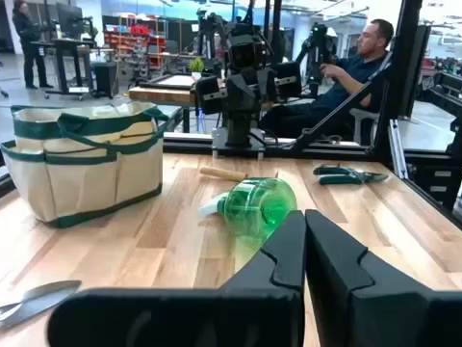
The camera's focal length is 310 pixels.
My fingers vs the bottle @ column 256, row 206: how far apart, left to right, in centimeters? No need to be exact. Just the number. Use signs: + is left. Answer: 4
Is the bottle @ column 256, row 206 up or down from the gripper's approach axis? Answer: down
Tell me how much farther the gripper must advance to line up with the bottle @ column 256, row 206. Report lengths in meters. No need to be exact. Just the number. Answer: 0.24
